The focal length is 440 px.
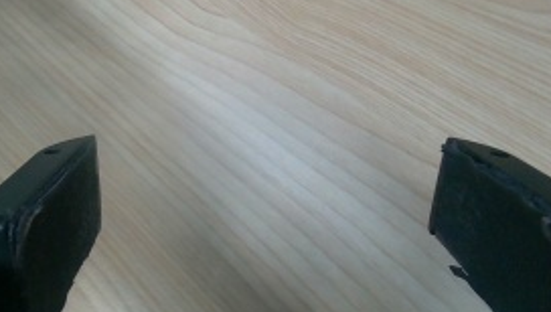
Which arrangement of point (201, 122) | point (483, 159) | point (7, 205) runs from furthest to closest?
point (201, 122) > point (483, 159) > point (7, 205)

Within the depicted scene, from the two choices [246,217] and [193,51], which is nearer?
[246,217]

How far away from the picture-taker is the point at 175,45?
193 millimetres

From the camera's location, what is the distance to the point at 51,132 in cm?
17.1

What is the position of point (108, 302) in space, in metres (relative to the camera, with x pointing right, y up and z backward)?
(-0.054, -0.048, -0.139)

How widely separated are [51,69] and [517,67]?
195mm

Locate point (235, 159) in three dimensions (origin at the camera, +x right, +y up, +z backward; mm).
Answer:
(-15, -1, -164)

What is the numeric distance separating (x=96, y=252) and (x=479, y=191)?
4.70 inches

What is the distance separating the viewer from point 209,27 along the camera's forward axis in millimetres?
198

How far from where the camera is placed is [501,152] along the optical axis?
0.092 meters

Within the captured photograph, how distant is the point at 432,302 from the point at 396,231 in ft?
0.077

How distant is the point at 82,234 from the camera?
8.4 cm

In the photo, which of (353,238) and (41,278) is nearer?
(41,278)

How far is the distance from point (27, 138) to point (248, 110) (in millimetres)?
92

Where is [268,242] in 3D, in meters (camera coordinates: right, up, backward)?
(-0.003, -0.029, -0.148)

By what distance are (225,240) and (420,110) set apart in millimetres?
88

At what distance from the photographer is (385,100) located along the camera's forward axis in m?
0.176

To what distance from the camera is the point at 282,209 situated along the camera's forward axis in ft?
0.505

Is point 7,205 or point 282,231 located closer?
point 7,205

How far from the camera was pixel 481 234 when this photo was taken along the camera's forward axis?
8.7cm

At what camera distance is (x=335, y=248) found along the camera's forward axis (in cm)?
14.7

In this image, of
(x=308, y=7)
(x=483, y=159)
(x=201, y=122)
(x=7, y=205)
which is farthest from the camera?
(x=308, y=7)

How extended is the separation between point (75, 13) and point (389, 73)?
151mm
